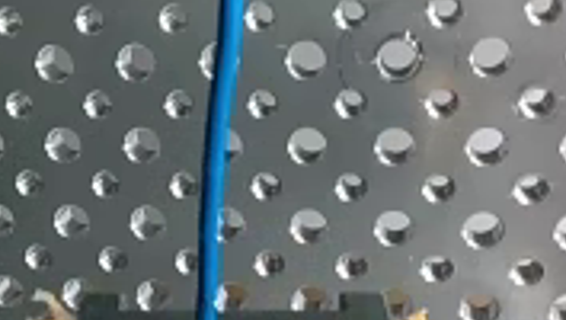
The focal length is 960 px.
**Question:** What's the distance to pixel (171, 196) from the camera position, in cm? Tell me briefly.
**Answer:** In this image, the depth of pixel (171, 196) is roughly 23.4 centimeters.

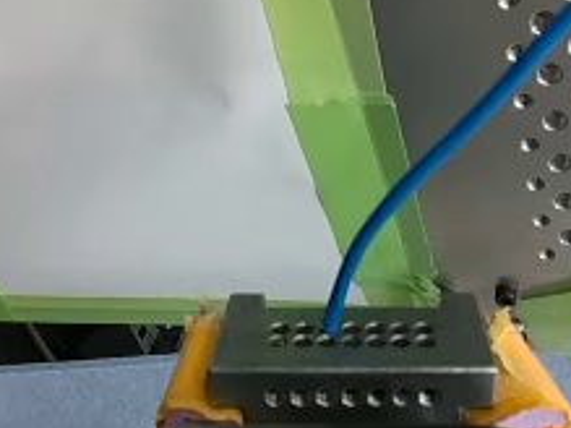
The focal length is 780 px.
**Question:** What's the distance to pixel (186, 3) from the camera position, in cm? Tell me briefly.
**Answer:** In this image, the depth of pixel (186, 3) is roughly 29.9 centimeters.

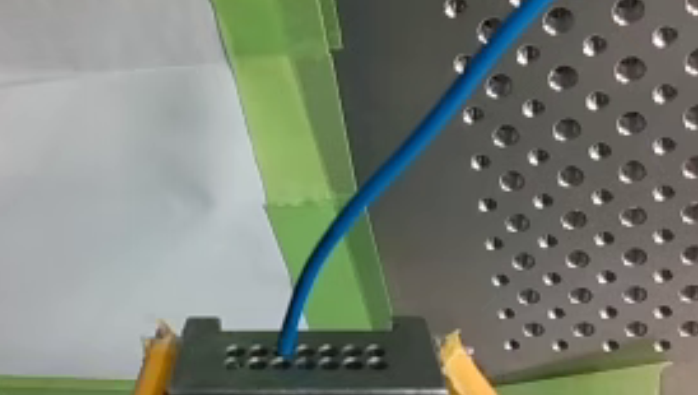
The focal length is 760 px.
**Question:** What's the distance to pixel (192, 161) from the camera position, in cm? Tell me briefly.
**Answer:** In this image, the depth of pixel (192, 161) is roughly 32.1 centimeters.

